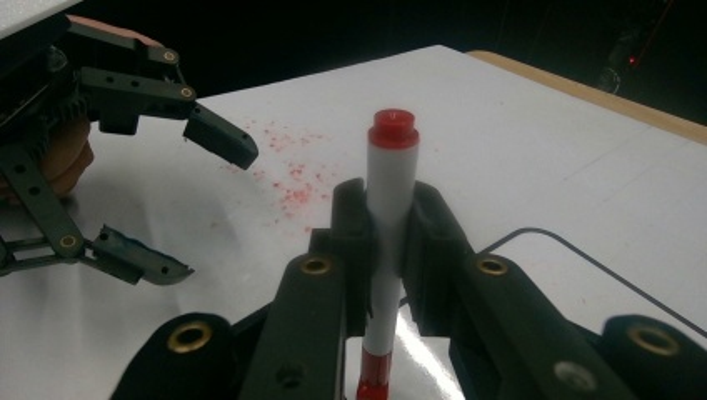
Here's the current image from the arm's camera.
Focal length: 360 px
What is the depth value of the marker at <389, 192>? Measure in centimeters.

I'd estimate 8.4 centimeters.

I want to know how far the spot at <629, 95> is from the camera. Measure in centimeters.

About 161.9 centimeters.

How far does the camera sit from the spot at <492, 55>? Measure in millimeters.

Roughly 537 millimeters.

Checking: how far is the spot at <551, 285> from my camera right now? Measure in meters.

Around 0.188 meters.

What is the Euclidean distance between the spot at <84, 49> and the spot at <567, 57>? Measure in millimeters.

Close to 1620 millimeters.

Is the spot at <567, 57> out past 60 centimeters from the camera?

Yes

